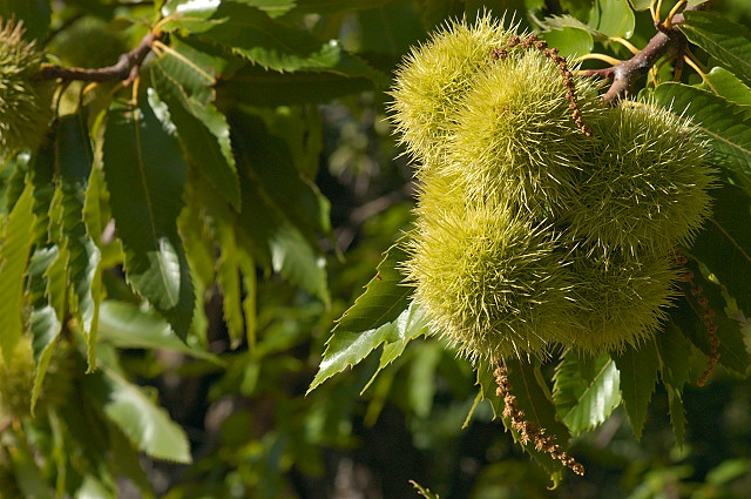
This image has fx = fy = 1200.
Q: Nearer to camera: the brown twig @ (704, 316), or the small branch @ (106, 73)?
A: the brown twig
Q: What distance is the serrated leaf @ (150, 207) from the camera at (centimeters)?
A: around 54.3cm
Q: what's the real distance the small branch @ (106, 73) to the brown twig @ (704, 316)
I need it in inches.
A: around 11.7in
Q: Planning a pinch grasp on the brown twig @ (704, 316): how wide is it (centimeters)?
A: around 0.4cm
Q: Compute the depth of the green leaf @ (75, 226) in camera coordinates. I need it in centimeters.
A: around 54.4cm
